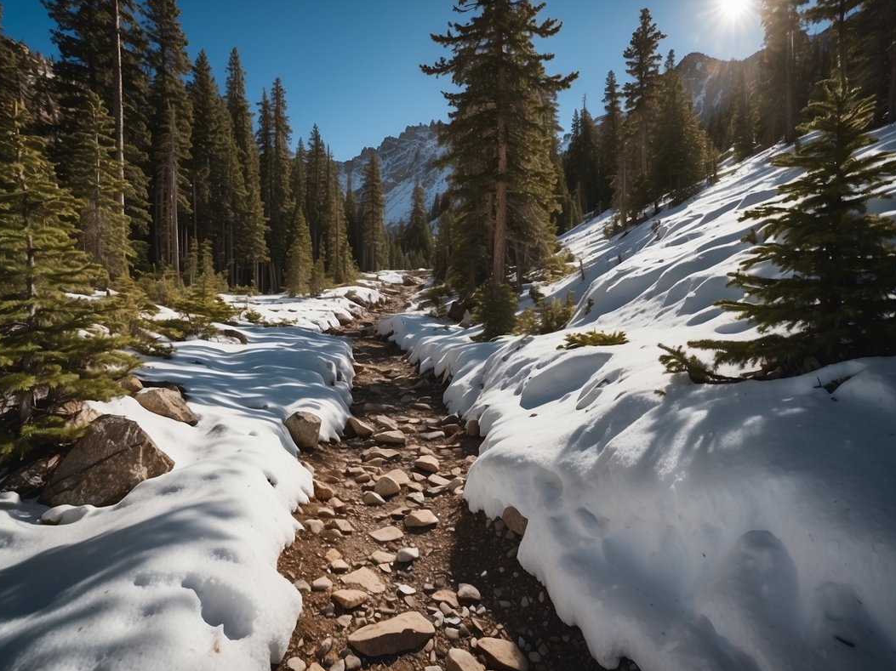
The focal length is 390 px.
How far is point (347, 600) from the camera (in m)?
3.631
